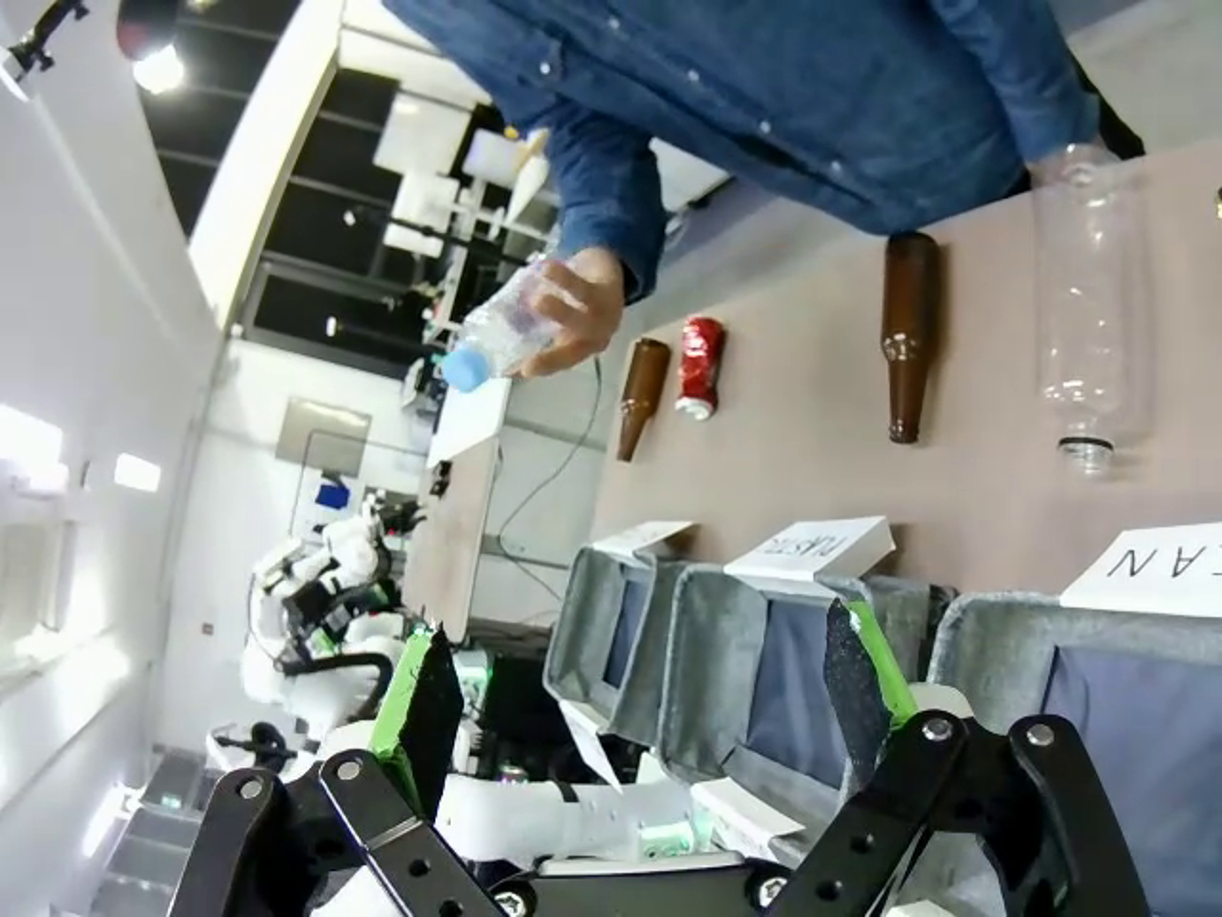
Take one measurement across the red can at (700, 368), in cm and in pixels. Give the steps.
Actual size ≈ 12.2 cm
Opposite edges: (695, 419), (705, 318)
Size in pixels = √((705 - 695)² + (419 - 318)²) = 101 px
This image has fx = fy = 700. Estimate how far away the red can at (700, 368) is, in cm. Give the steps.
Depth = focal length × actual size / size in pixels = 700 × 12.2 / 101 = 84.6 cm
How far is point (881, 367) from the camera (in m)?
0.574
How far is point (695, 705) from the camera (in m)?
0.670
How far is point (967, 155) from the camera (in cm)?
46.1
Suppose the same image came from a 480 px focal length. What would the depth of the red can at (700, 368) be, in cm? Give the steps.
Depth = focal length × actual size / size in pixels = 480 × 12.2 / 101 = 58.0 cm
